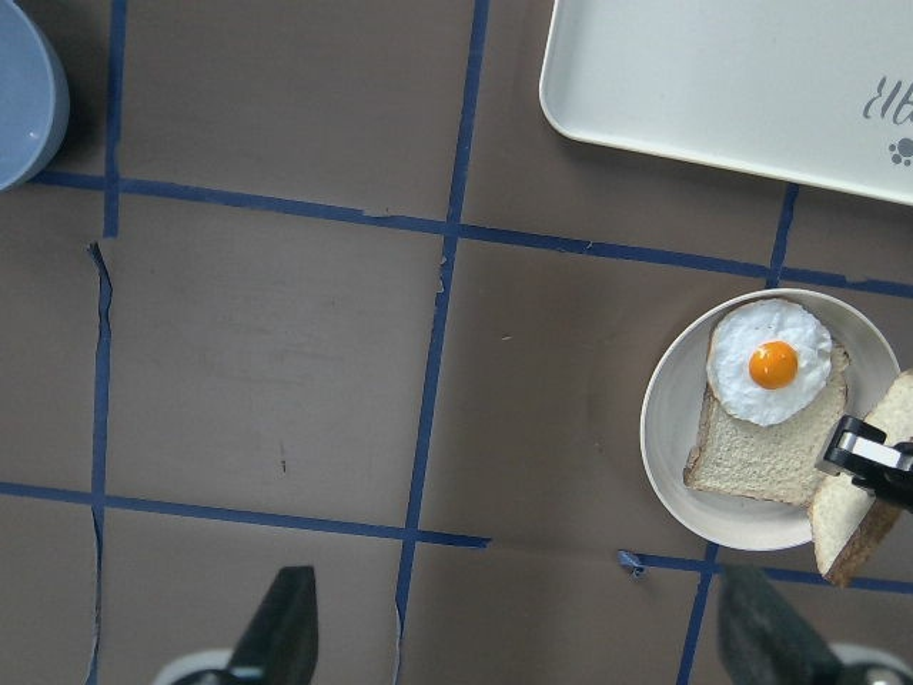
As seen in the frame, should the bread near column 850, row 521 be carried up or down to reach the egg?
Up.

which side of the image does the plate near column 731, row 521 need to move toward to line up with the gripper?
Left.

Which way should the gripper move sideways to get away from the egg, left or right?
Left.

